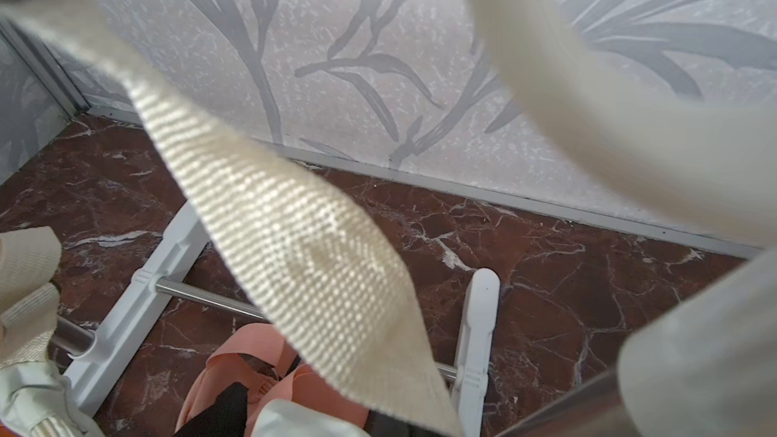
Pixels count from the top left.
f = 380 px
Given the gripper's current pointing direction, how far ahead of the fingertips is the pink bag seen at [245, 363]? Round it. 20 cm.
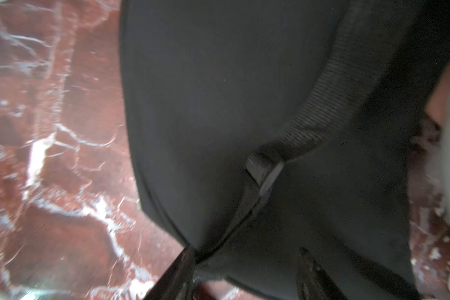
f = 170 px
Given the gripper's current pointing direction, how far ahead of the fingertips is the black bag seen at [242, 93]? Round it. 5 cm.
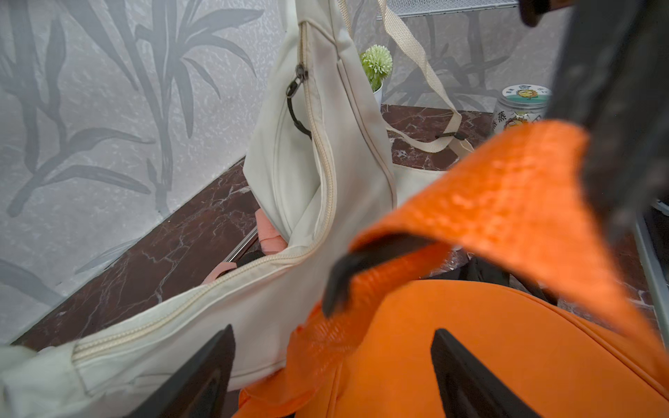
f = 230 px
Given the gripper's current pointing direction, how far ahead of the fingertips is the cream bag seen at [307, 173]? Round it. 12 cm.
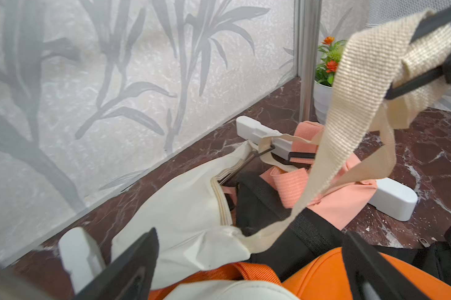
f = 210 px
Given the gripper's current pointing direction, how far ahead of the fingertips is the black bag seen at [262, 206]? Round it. 14 cm.
